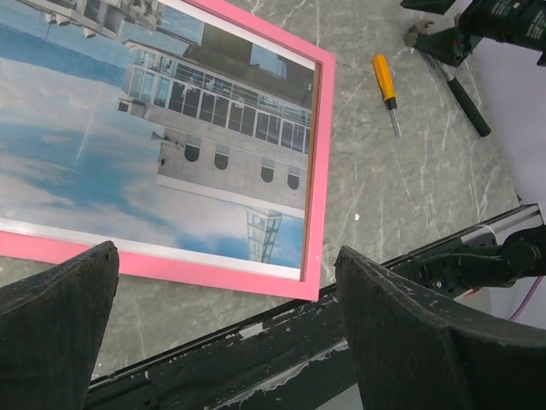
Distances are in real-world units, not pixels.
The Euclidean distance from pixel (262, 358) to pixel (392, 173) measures 33.5 cm.
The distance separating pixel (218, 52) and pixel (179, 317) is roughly 30.5 cm.
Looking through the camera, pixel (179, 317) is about 36.9 cm away.
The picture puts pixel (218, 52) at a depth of 43.5 cm.
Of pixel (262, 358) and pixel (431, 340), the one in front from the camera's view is pixel (431, 340).
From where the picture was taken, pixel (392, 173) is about 57.5 cm away.
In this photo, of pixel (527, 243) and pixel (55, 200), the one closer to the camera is pixel (55, 200).
